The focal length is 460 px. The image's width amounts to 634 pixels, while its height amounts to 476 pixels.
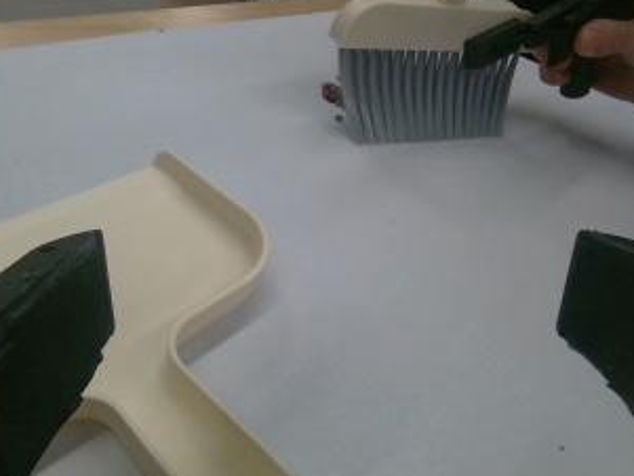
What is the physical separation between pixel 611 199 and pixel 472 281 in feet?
0.586

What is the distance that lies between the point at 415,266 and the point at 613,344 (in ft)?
0.525

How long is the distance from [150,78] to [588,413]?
0.331 m

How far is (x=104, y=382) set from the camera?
0.503 ft

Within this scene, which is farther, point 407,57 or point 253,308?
point 407,57

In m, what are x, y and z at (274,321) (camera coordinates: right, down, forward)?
(-0.018, 0.035, 0.195)

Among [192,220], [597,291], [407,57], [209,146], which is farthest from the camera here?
[407,57]

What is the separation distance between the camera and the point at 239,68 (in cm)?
37.9

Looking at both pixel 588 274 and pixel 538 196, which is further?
pixel 538 196

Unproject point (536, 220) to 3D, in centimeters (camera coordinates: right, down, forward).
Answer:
(14.1, -1.2, 30.4)

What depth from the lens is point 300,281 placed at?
0.707 ft

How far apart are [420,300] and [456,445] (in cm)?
7.1

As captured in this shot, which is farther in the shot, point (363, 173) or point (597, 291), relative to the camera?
point (363, 173)

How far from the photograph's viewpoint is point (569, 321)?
9.2cm

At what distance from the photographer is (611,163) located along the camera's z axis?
15.75 inches

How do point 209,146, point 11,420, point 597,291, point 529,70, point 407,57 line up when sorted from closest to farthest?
point 11,420 < point 597,291 < point 209,146 < point 407,57 < point 529,70

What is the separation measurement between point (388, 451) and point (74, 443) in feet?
0.346

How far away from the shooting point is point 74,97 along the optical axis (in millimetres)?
288

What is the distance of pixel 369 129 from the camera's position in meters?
0.326

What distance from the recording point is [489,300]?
0.237m

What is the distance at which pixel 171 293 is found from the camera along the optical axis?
0.188m

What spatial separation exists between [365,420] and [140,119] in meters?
0.227

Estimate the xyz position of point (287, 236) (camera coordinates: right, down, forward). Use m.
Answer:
(-0.016, -0.001, 0.236)
